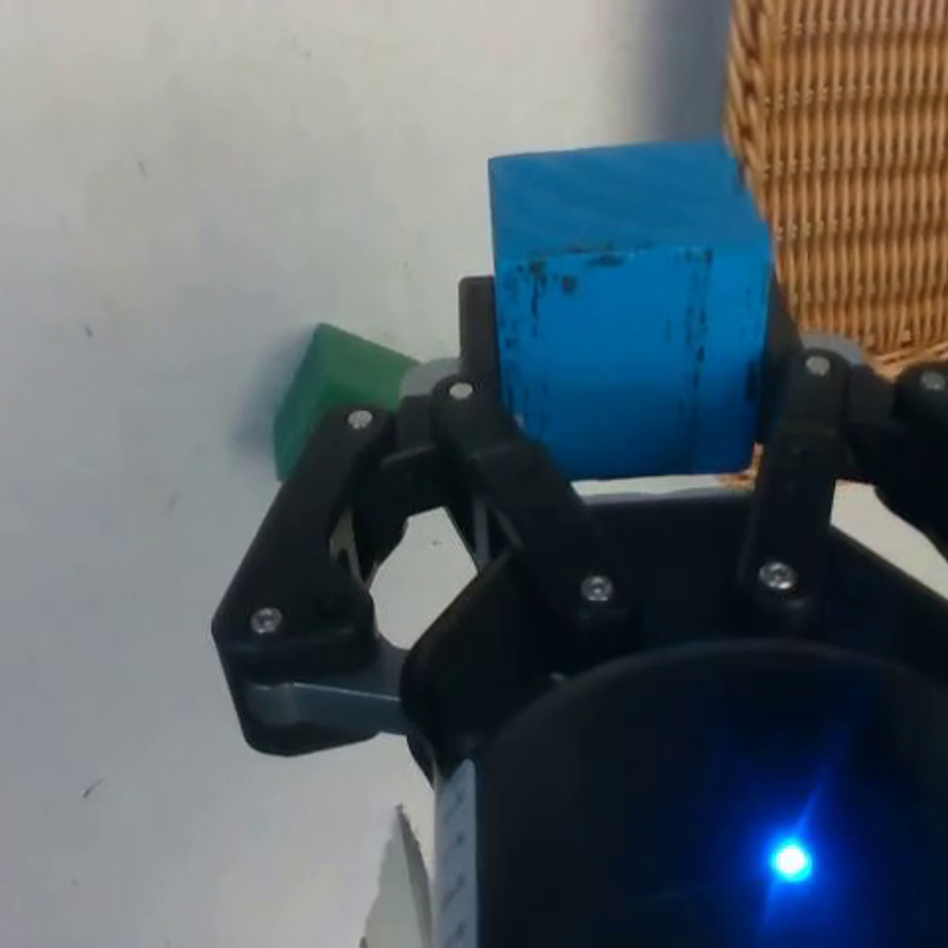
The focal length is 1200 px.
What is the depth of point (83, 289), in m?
0.46
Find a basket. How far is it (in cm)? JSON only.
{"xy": [913, 137], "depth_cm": 46.5}
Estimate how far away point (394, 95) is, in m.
0.44
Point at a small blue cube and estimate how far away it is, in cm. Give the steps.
Pixel: (632, 247)
Edges: (498, 318), (766, 304)
Size in pixels = √((766 - 498)² + (318 - 304)²) = 268 px
Physical size ≈ 4.0 cm
Distance from the camera = focal length × physical size / size in pixels = 1200 × 4.0 / 268 = 17.9 cm
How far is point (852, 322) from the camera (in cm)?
50.4
